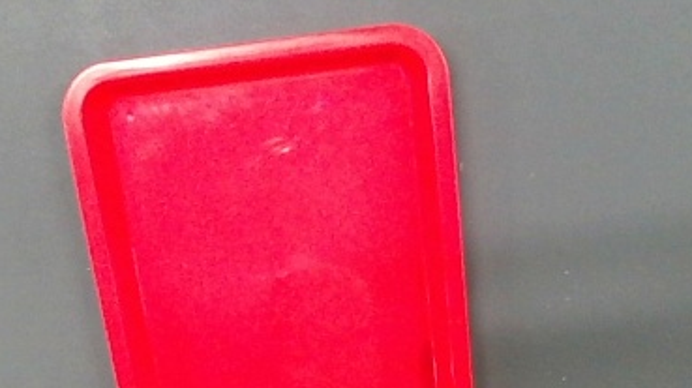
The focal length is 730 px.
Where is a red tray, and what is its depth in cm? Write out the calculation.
Position in the image: (267, 184)
Edge pixels: (98, 285), (460, 243)
Size in the image = sqrt((460 - 98)**2 + (285 - 243)**2) = 364 px
Real size ~ 26.5 cm
Depth = focal length * real size / size in the image = 730 * 26.5 / 364 = 53.1 cm
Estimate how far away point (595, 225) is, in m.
0.538
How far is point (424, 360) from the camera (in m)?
0.565
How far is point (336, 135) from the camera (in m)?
0.523
